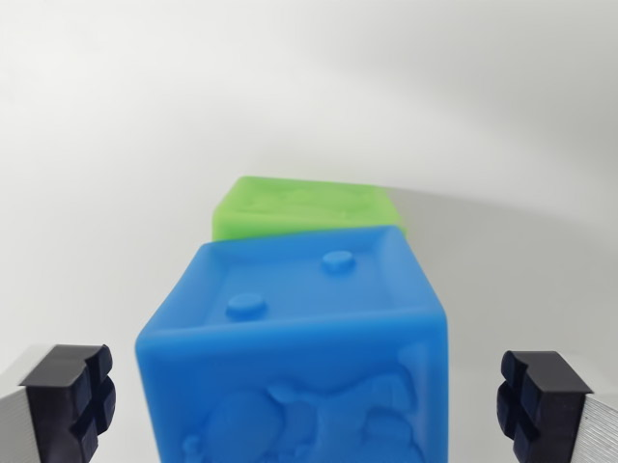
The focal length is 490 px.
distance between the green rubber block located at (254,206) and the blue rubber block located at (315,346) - 65 millimeters
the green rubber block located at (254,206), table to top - 50 millimeters
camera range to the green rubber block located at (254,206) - 142 millimeters
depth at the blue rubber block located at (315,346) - 86 millimeters
